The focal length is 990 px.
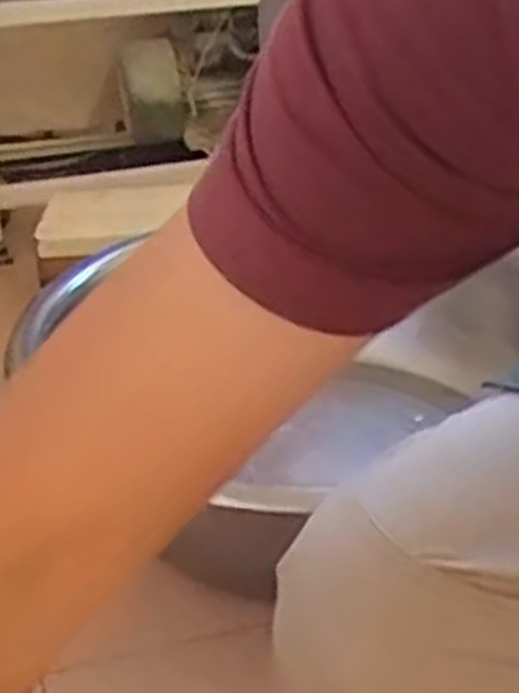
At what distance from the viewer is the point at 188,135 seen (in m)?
1.50

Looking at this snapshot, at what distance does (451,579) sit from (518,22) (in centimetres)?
27.5

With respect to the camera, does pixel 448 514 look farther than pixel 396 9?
Yes

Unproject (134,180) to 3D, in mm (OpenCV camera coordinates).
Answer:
(-175, -232, 1363)

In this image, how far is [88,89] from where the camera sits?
62.73 inches

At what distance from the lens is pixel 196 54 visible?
4.667 feet

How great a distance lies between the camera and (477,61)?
226 millimetres

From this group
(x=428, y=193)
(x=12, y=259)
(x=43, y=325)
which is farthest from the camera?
(x=12, y=259)

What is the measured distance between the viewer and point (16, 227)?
1383 millimetres

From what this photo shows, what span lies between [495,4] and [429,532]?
0.895 feet

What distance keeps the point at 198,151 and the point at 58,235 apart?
376 mm

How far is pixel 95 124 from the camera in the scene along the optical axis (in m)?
1.65

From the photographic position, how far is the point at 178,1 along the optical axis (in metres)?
1.31

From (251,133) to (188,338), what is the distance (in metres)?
0.07

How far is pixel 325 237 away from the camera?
0.903 feet

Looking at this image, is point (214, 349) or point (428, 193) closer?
point (428, 193)

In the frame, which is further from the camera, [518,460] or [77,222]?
[77,222]

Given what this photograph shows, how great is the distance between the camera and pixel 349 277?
27.7 centimetres

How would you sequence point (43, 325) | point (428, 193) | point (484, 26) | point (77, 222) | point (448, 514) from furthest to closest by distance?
point (77, 222)
point (43, 325)
point (448, 514)
point (428, 193)
point (484, 26)

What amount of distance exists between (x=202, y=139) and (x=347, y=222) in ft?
4.20

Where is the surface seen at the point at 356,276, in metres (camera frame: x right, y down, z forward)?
(0.027, -0.020, 0.277)

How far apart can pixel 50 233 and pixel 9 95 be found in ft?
1.11

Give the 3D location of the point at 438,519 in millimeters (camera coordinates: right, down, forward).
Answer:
(79, 76, 447)
